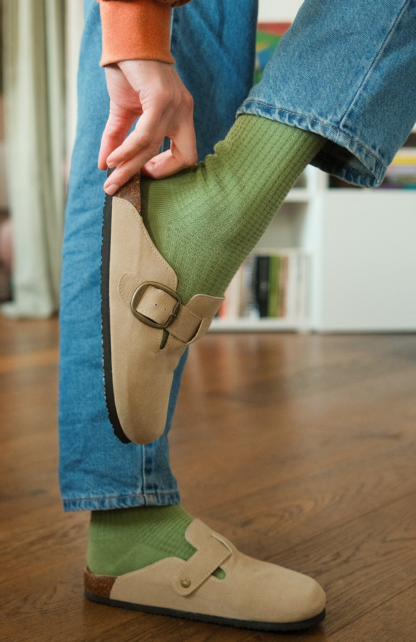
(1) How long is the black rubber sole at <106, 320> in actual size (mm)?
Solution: Roughly 257 millimeters at its longest.
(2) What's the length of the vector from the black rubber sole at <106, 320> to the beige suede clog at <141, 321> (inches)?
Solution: Approximately 1.5 inches.
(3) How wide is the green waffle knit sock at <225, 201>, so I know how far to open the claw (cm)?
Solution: The green waffle knit sock at <225, 201>: about 9.6 centimeters.
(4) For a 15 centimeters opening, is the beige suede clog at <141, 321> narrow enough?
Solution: yes
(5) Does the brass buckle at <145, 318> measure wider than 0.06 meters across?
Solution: no
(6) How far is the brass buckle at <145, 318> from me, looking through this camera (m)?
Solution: 0.887 meters.
